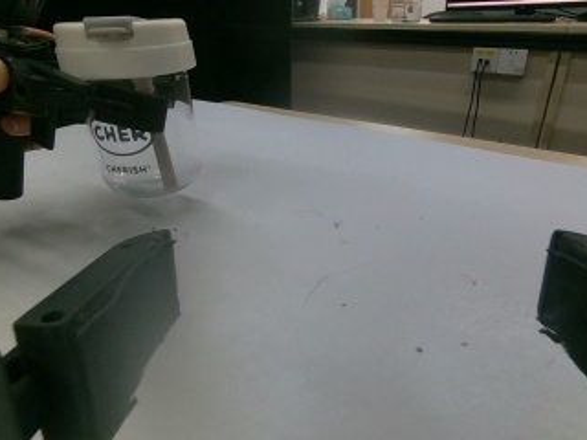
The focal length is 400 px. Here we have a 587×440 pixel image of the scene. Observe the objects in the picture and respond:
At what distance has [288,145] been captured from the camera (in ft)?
1.48

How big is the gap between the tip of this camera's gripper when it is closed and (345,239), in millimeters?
160

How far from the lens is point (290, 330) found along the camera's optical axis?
19.9cm

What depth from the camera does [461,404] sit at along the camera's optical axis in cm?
15.6

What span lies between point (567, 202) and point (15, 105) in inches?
15.00

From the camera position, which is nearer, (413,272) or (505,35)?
(413,272)

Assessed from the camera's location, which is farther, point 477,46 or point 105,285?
point 477,46

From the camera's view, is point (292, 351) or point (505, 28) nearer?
point (292, 351)

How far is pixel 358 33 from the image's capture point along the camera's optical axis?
5.011ft

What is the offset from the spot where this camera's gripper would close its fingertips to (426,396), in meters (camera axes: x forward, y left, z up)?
(0.049, -0.038, -0.065)

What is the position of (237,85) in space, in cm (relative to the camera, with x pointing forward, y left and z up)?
(127.2, 17.4, 42.6)

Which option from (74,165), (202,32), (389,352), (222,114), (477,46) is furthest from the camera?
(477,46)

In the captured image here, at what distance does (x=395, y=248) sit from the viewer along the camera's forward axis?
25.8 cm

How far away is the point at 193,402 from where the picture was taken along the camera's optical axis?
0.17 metres

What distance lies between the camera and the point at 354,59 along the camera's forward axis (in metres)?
1.58

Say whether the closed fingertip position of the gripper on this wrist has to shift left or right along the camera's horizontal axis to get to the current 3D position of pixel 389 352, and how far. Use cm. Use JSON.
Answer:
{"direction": "right", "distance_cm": 2.8}

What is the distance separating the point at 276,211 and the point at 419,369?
0.17m

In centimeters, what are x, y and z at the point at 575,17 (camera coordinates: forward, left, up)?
(119.6, -89.3, 64.3)

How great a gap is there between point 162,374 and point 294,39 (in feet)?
5.65

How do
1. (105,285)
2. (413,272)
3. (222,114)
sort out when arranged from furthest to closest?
(222,114) → (413,272) → (105,285)

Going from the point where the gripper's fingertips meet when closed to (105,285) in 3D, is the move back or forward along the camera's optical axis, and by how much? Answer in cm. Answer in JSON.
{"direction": "back", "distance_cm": 4.2}

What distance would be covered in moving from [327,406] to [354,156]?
29.2 cm

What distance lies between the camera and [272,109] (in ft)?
2.25

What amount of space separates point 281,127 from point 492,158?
25.8cm

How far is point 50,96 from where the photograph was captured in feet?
0.73

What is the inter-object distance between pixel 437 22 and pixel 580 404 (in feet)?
4.88

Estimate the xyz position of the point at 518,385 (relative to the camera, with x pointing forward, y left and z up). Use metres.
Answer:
(0.161, -0.095, -0.070)
